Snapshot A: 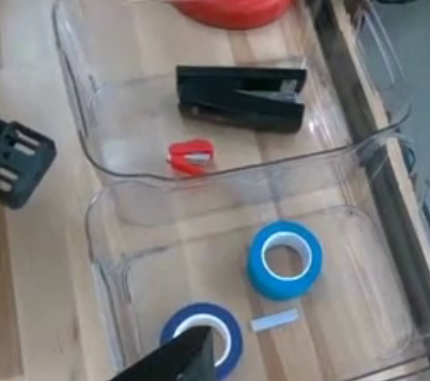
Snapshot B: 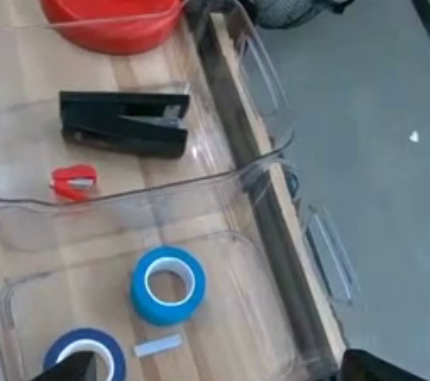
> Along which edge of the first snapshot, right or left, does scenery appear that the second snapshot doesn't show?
left
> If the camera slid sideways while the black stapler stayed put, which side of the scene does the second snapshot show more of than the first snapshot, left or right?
right
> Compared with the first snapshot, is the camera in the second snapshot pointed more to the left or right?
right
